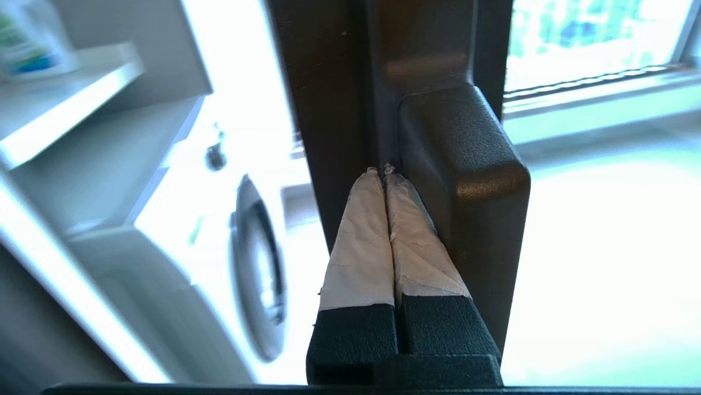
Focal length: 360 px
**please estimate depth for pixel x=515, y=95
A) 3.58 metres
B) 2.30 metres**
B

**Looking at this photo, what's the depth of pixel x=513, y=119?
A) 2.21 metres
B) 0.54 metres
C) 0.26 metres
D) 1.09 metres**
A

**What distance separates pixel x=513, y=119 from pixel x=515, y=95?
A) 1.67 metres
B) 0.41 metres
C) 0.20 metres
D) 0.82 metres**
C

